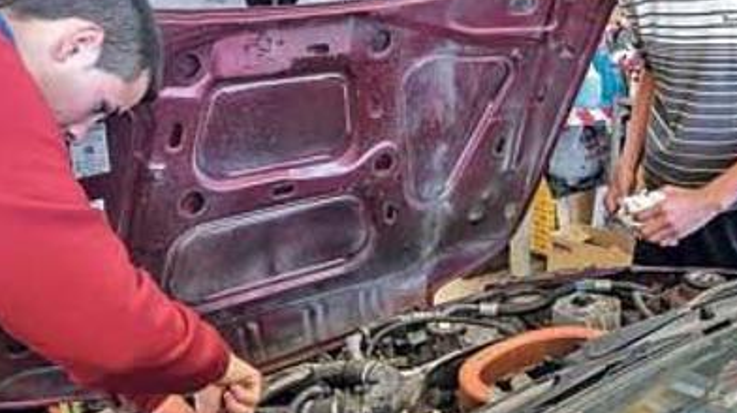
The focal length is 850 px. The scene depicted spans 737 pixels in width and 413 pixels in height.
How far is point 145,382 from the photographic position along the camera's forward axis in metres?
1.09

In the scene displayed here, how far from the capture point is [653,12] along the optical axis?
2.04 m

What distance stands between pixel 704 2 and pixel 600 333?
0.86 metres

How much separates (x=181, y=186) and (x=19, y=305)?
69 cm

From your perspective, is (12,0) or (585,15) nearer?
(12,0)

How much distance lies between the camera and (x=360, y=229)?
1.91 metres

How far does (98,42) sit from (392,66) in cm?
76

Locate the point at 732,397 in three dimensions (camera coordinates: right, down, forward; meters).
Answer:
(0.39, 0.21, 0.90)

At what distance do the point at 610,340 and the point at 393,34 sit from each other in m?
0.76

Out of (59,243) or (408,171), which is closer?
(59,243)

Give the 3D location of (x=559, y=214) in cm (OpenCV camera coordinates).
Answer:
(94, 4, 416)

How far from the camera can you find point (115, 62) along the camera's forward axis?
1.11 metres

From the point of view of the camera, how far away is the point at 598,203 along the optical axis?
162 inches

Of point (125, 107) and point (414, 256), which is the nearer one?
point (125, 107)

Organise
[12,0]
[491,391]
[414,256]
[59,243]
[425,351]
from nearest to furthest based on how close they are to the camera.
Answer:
[59,243], [12,0], [491,391], [425,351], [414,256]

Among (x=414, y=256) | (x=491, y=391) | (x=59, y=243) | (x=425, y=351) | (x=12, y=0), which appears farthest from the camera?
(x=414, y=256)

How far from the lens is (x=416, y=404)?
142cm

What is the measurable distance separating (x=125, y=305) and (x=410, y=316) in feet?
3.04

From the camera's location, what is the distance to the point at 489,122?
1.99 metres

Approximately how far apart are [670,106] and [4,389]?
165 cm

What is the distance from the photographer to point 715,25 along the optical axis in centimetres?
192

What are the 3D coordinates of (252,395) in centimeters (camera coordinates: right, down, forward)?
(-17, 28, 124)

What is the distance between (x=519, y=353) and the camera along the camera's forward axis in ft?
4.93
